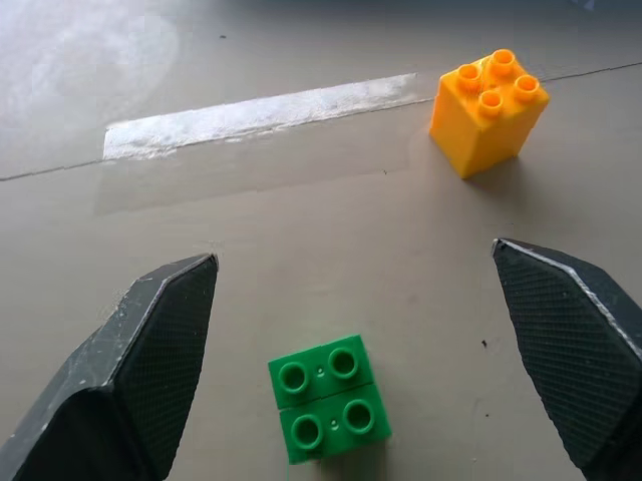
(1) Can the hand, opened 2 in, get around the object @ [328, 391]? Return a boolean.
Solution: true
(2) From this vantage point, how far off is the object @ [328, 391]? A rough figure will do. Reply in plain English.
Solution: The camera is 5 in from the object @ [328, 391].
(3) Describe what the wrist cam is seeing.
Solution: Two dark gripper fingers reach over a grey surface holding a green toy brick and an orange-yellow one, with a whitish strip running along a seam behind them.
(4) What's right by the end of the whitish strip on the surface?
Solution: An orange-yellow toy brick sits just past its right end.
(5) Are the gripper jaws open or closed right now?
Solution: Open
